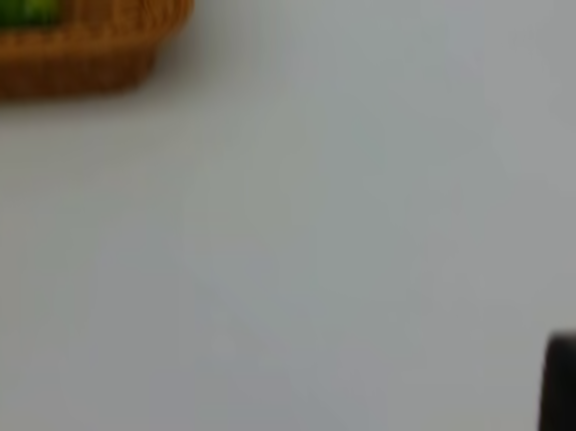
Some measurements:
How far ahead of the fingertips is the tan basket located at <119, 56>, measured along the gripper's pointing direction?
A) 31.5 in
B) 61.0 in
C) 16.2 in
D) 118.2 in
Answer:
C
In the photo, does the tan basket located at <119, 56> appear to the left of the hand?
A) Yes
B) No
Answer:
A
